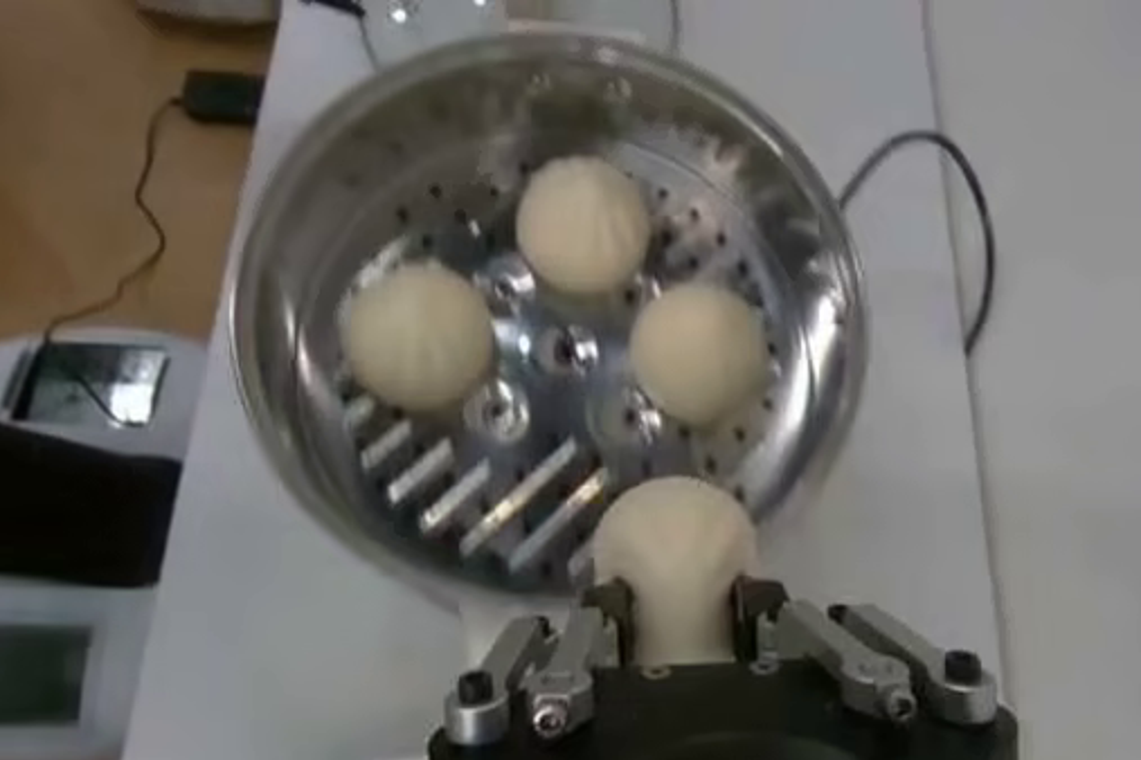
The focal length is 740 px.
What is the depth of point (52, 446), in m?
0.848
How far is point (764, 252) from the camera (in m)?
0.422
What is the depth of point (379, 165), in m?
0.406
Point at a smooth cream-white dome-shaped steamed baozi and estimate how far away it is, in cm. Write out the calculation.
Location: (417, 333)
Opposite edges: (357, 377), (485, 301)
Apparent span = √((485 − 357)² + (377 − 301)²) = 149 px
Actual span ≈ 7.4 cm
Distance = focal length × actual span ÷ apparent span = 740 × 7.4 ÷ 149 = 36.8 cm
